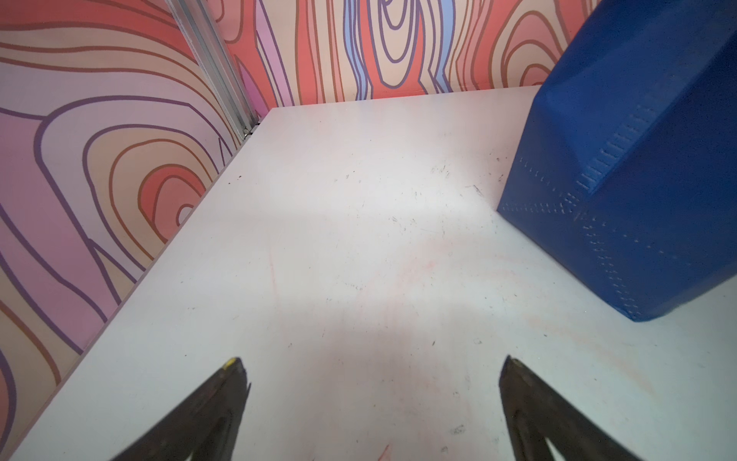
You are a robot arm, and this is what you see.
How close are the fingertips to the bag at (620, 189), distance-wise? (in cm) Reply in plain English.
Roughly 15.4 centimeters.
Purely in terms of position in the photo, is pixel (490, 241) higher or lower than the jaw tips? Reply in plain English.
Pixel (490, 241) is higher in the photo.
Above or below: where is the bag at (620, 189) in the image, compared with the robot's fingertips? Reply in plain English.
In the image, the bag at (620, 189) is above the robot's fingertips.
